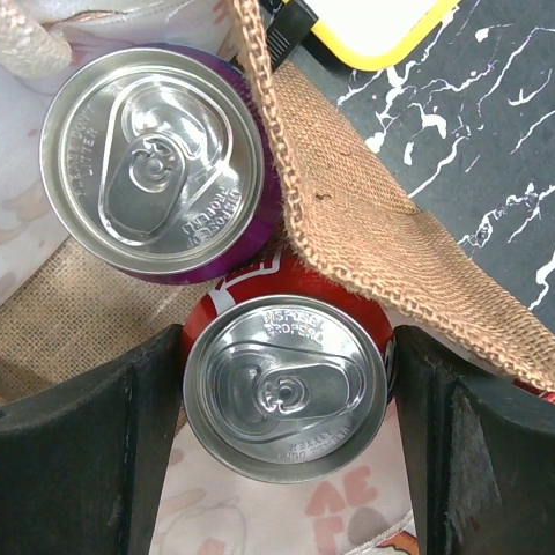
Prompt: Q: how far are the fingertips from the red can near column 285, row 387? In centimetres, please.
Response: 2.9 centimetres

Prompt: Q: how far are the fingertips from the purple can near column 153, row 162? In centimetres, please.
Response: 6.8 centimetres

